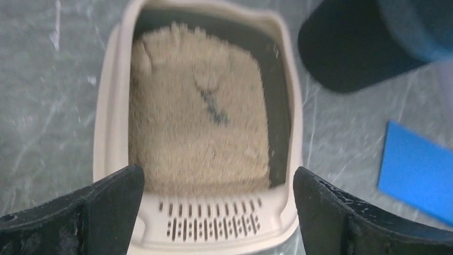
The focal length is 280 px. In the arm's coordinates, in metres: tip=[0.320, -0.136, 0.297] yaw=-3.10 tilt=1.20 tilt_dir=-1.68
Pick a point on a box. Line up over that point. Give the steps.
Box: at (211, 226)
Going straight down, the gripper lands at: (159, 195)
Error right in the picture ≈ 0.065 m
Error up in the picture ≈ -0.037 m
Picture right, in the arm's axes = (cos(yaw), sin(yaw)) = (cos(-3.10), sin(-3.10)) = (-0.999, -0.042)
Picture up, in the arm's axes = (-sin(yaw), cos(yaw)) = (0.042, -0.999)
Move = error right × picture right + error up × picture up = 0.065 × (-0.999, -0.042) + (-0.037) × (0.042, -0.999) = (-0.066, 0.034) m
Target = tip + move = (0.320, -0.136) + (-0.066, 0.034) = (0.254, -0.102) m
Distance to move = √((-0.066)² + 0.034²) = 0.074 m
Lined up already (within 0.02 m)? 0.074 ≥ 0.02, so no
